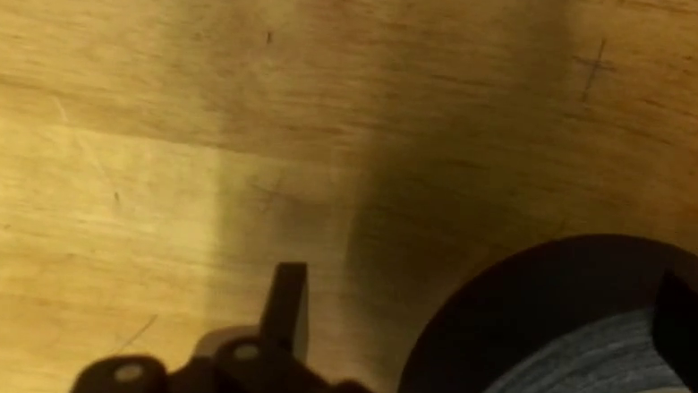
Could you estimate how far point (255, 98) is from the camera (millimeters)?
184

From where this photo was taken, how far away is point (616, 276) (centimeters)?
17.7

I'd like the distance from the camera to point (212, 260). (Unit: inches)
7.9

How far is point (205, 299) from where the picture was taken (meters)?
0.204

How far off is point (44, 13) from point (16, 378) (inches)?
4.5

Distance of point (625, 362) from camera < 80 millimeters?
no

